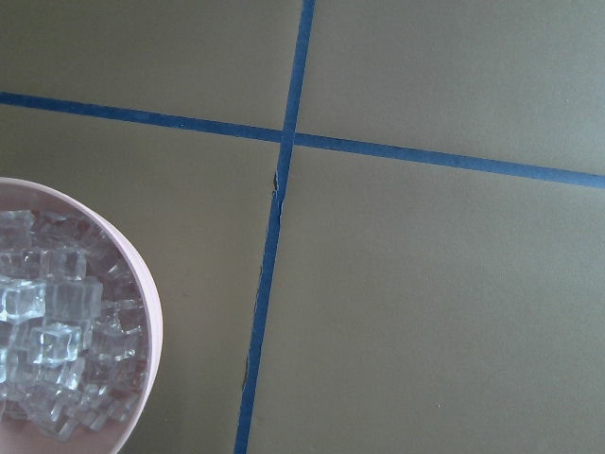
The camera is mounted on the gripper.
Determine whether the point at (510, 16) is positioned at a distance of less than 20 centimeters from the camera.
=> No
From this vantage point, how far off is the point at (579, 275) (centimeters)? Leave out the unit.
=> 35.2
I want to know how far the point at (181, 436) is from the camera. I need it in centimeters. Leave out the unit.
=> 35.5
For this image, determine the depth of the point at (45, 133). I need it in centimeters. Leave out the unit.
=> 36.4
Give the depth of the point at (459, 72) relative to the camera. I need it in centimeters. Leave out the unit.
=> 35.8
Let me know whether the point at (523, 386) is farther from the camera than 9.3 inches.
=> Yes
